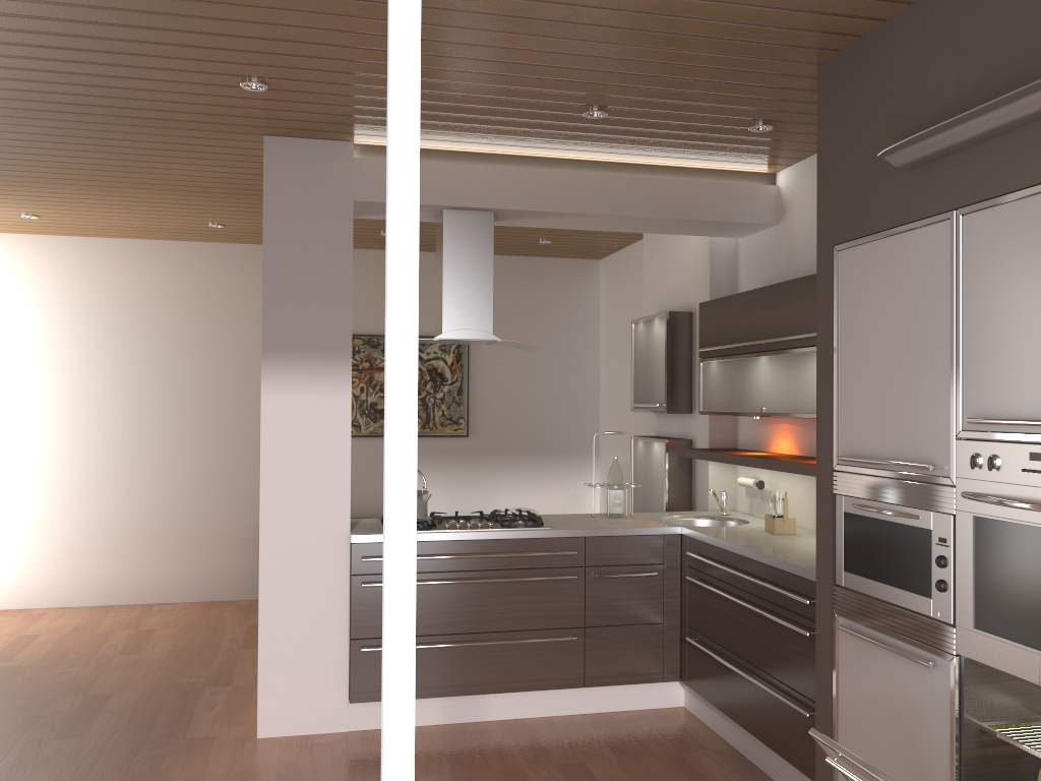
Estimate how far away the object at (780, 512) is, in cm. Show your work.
Endpoints: (779, 491), (779, 534)
Actual span ≈ 20.1 cm
Span in the image = 534 − 491 = 43 px
Focal length ≈ 900 px
Distance from the camera = focal length × actual span / span in the image = 900 × 20.1 / 43 = 420.7 cm
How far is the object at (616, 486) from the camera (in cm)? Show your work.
Endpoints: (616, 456), (616, 517)
Actual span ≈ 32.5 cm
Span in the image = 517 − 456 = 61 px
Distance from the camera = focal length × actual span / span in the image = 900 × 32.5 / 61 = 479.5 cm
